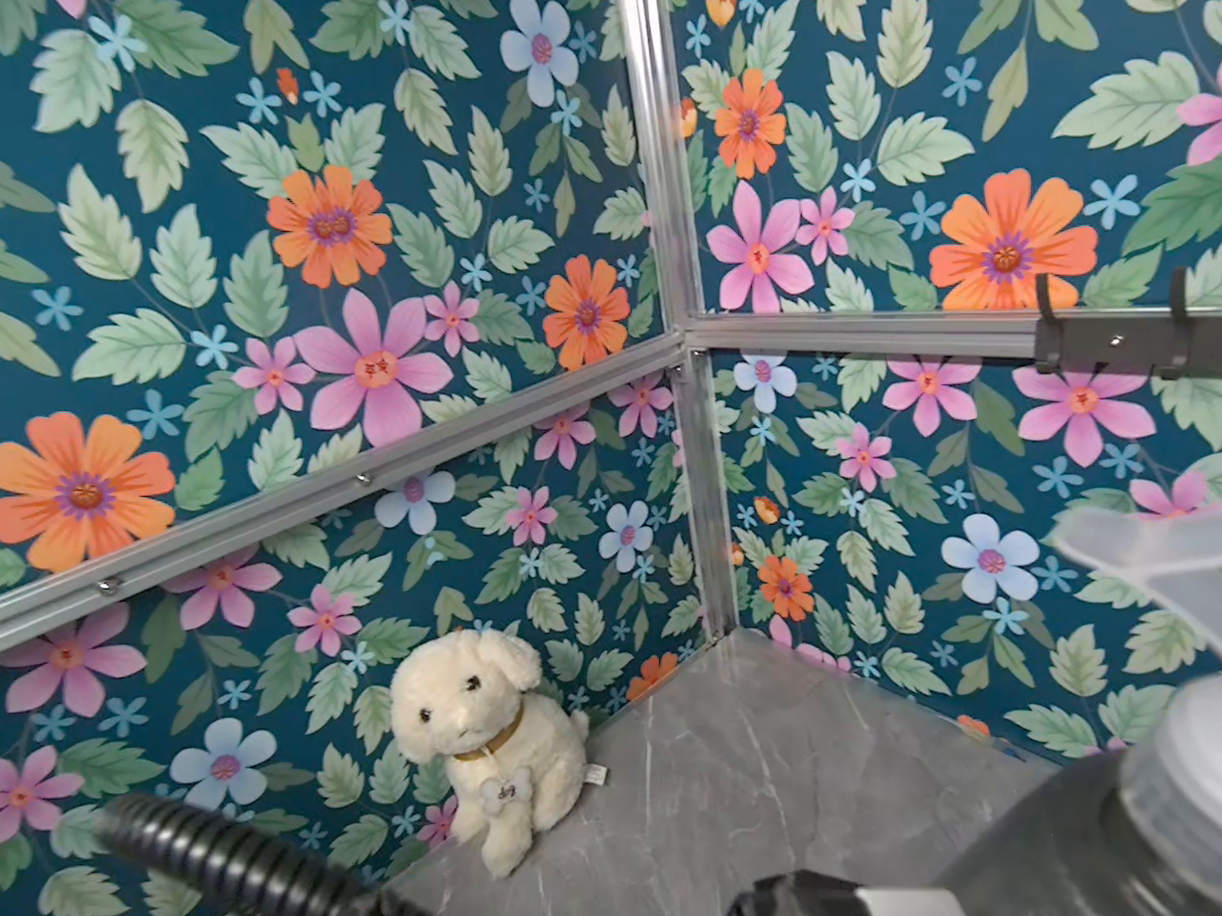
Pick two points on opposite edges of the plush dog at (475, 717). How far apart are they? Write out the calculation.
Physical size ≈ 22.7 cm
Opposite edges: (421, 645), (554, 824)
Apparent size = √((554 - 421)² + (824 - 645)²) = 223 px
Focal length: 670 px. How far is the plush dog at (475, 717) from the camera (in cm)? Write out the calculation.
Depth = focal length · physical size / apparent size = 670 · 22.7 / 223 = 68.2 cm
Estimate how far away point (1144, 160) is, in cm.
44.9
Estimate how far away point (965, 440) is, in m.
0.617
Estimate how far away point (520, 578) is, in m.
0.776
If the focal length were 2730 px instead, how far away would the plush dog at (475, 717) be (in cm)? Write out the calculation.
Depth = focal length · physical size / apparent size = 2730 · 22.7 / 223 = 277.9 cm
